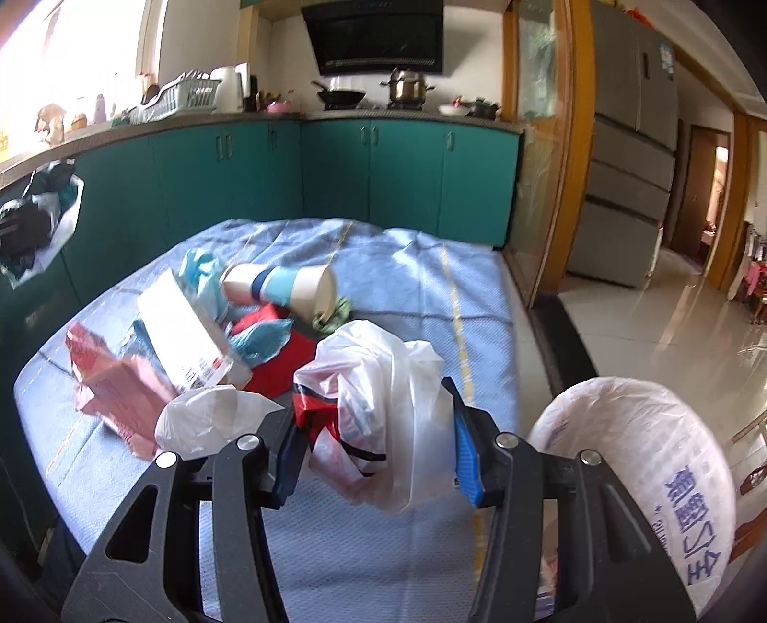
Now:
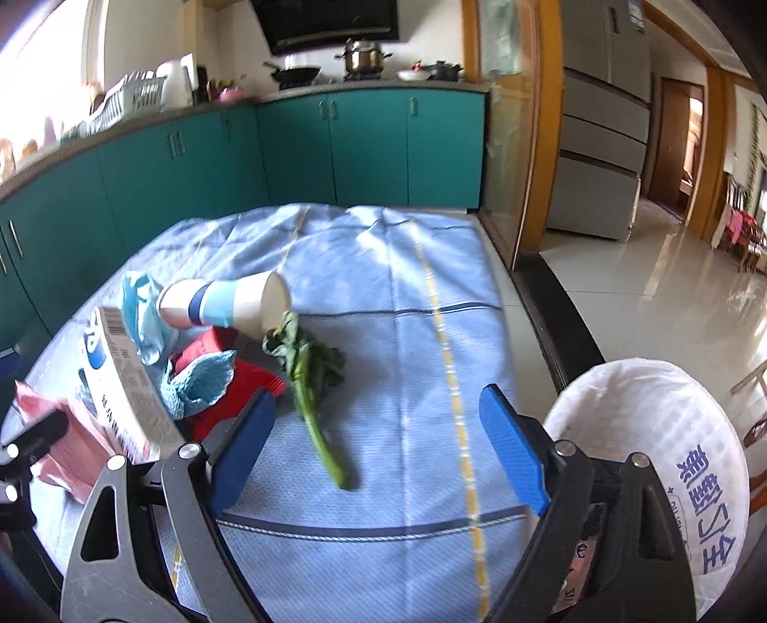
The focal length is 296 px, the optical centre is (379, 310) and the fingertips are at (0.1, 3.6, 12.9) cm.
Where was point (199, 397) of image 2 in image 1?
[255, 352]
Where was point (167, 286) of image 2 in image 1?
[231, 266]
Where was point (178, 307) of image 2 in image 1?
[242, 282]
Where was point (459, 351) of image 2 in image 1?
[473, 351]
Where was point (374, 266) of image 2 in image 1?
[407, 279]
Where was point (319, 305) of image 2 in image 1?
[359, 303]
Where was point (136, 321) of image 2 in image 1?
[196, 291]
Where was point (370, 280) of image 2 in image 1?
[403, 290]
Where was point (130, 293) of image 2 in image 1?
[191, 267]
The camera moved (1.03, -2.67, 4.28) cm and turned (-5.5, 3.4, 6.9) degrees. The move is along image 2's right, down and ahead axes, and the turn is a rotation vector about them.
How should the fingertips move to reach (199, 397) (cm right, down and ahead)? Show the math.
In image 1: (255, 352)
Lens distortion: too large to triangulate
Depth ≈ 13.9 cm
Right of the camera ≈ -10.2 cm
Down from the camera ≈ 4.9 cm
From the fingertips = (right, down, depth) - fingertips = (-10.2, 4.9, 13.9) - (0.1, 3.6, 12.9) = (-10.3, 1.3, 1.0) cm
Between the fingers? no
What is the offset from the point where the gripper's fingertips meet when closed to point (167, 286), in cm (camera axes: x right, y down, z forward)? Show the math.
In image 1: (231, 266)
Lens distortion: too large to triangulate
Depth ≈ 17.8 cm
Right of the camera ≈ -15.8 cm
Down from the camera ≈ -1.8 cm
From the fingertips = (right, down, depth) - fingertips = (-15.8, -1.8, 17.8) - (0.1, 3.6, 12.9) = (-15.9, -5.4, 4.9) cm
Between the fingers? no
